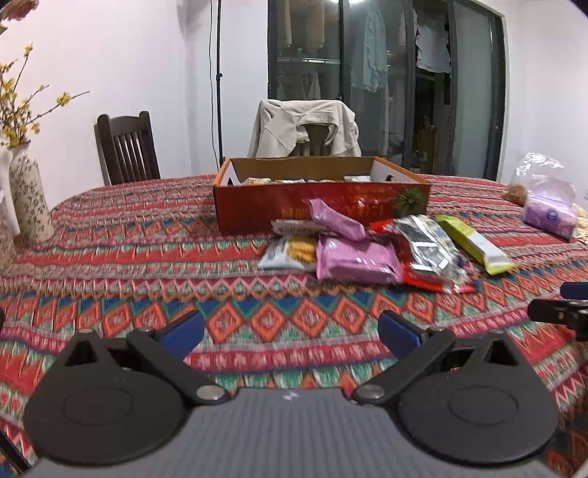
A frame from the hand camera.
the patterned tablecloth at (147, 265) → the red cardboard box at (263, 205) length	17.0 centimeters
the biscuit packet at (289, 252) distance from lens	30.4 centimeters
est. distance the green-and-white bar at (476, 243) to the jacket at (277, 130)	114.4 centimeters
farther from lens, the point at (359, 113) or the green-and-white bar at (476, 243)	the point at (359, 113)
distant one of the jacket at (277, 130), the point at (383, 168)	the jacket at (277, 130)
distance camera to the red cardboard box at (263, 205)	36.3 centimeters
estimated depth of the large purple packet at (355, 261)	27.2 centimeters
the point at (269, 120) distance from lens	124.1 centimeters
